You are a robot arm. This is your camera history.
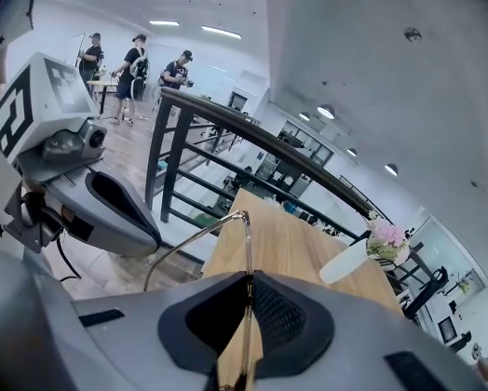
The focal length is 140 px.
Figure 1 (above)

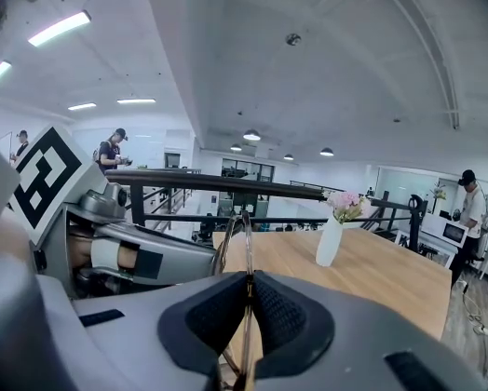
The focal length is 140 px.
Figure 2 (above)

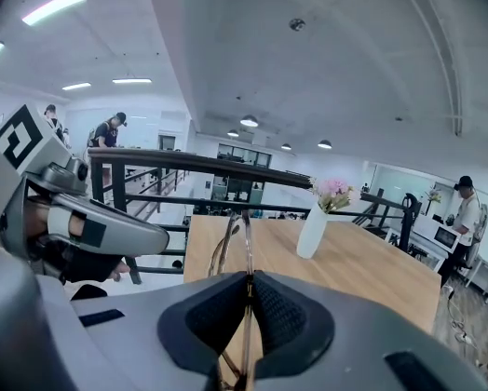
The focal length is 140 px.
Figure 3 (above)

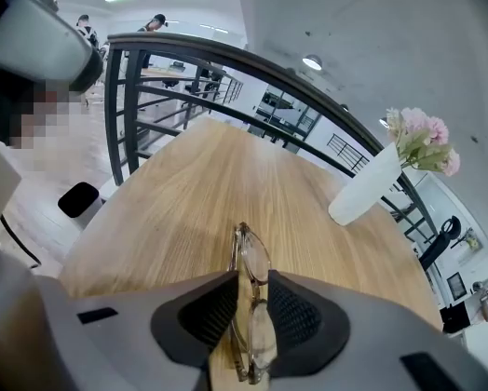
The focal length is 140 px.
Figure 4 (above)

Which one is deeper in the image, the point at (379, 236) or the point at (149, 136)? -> point at (149, 136)
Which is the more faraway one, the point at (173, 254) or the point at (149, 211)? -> point at (149, 211)
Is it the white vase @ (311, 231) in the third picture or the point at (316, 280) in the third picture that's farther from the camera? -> white vase @ (311, 231) in the third picture
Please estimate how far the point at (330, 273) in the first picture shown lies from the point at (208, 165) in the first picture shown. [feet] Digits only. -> 6.7
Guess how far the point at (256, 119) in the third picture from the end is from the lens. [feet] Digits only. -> 14.7
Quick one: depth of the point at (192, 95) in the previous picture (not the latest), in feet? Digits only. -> 7.7
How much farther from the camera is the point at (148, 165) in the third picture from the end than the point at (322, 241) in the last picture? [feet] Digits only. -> 13.0
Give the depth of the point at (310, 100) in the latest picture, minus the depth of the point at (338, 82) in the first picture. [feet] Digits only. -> -6.9
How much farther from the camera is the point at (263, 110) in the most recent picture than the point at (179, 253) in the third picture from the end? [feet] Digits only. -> 17.4
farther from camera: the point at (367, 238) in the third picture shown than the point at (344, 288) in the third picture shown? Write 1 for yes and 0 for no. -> 1
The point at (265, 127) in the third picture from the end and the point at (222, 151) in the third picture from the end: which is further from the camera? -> point at (222, 151) in the third picture from the end
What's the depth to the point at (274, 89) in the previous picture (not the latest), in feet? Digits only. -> 10.4
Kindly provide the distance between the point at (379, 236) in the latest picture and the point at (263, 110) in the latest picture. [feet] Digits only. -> 20.7
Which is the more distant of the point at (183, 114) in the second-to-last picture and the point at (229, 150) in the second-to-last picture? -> point at (229, 150) in the second-to-last picture
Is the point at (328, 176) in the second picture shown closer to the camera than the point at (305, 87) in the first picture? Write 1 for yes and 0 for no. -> 0
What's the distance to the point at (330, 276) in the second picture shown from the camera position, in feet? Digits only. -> 1.3
